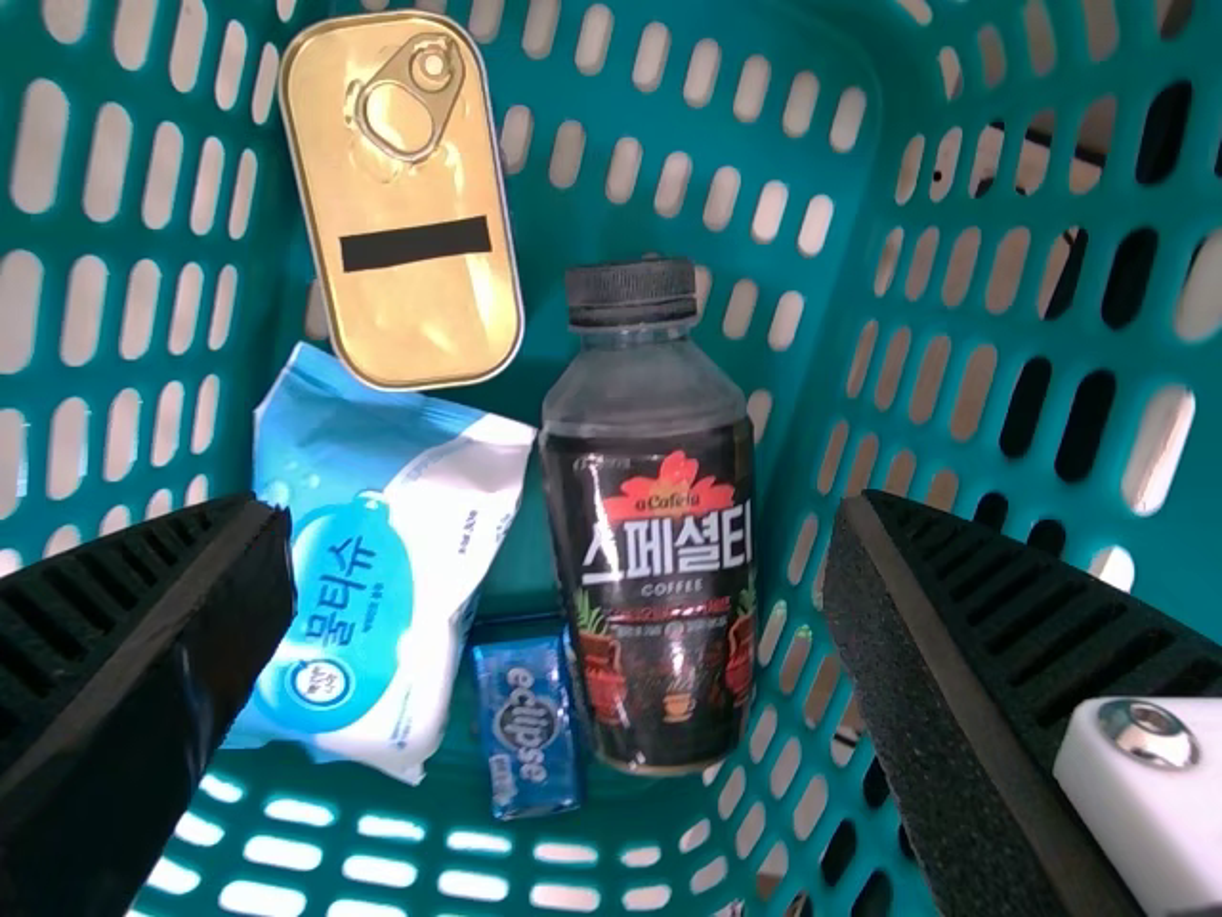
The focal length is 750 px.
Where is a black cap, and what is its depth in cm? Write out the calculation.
Location: (625, 295)
Endpoints: (569, 300), (694, 287)
Size in pixels = sqrt((694 - 569)^2 + (300 - 287)^2) = 126 px
True size: about 3.8 cm
Distance = focal length * true size / size in pixels = 750 * 3.8 / 126 = 22.6 cm
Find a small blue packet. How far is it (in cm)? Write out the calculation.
Location: (527, 730)
Endpoints: (514, 619), (539, 815)
Size in pixels = sqrt((539 - 514)^2 + (815 - 619)^2) = 198 px
True size: about 7.8 cm
Distance = focal length * true size / size in pixels = 750 * 7.8 / 198 = 29.5 cm
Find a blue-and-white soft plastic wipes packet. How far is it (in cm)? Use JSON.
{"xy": [401, 482], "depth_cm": 23.1}
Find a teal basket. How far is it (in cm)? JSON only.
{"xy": [833, 151], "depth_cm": 26.2}
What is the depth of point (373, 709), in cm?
24.1
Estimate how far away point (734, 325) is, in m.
0.275
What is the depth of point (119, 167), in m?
0.169
